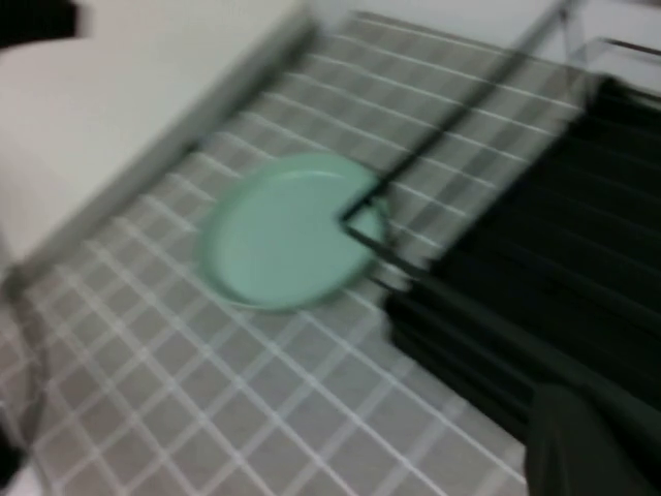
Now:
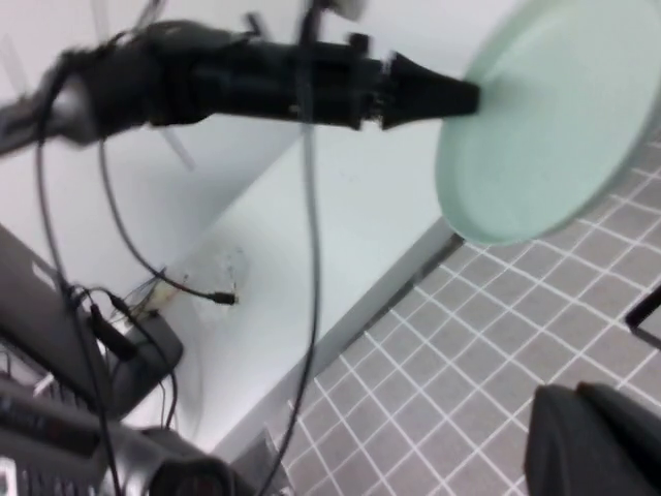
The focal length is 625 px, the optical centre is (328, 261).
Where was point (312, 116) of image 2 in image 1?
moved
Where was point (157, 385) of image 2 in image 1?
out of view
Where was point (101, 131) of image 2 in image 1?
moved
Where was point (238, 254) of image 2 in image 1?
out of view
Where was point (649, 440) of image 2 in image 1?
on the gripper
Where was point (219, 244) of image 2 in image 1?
out of view
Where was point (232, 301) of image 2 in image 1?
out of view
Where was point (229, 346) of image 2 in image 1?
out of view
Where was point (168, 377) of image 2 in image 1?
out of view
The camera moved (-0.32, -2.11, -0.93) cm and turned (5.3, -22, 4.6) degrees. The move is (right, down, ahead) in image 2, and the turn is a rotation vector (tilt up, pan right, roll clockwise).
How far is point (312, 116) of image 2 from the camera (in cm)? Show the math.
Same point in image 1: it moved, so can't triangulate
Depth by eye ≈ 44.1 cm
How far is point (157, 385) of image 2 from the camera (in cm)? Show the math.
Same point in image 1: out of view, so can't triangulate
Depth by eye ≈ 97.2 cm
